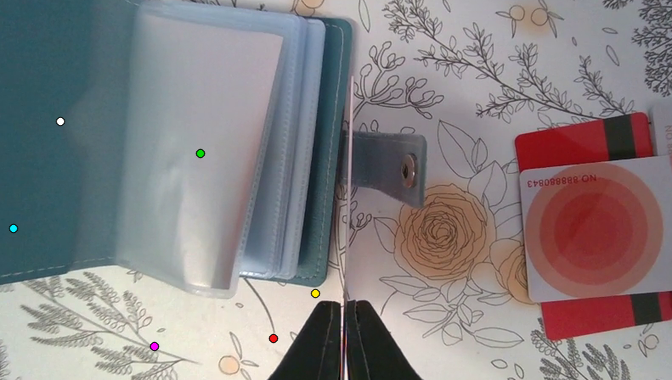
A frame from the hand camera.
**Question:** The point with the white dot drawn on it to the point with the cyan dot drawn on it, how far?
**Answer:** roughly 36 millimeters

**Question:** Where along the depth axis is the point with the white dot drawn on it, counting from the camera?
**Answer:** roughly 120 millimeters

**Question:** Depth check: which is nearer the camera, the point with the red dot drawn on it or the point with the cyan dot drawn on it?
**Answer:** the point with the cyan dot drawn on it

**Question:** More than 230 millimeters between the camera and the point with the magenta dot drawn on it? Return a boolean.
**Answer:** false

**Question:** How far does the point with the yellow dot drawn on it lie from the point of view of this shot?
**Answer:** roughly 148 millimeters

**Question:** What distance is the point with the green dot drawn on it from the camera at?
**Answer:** roughly 132 millimeters

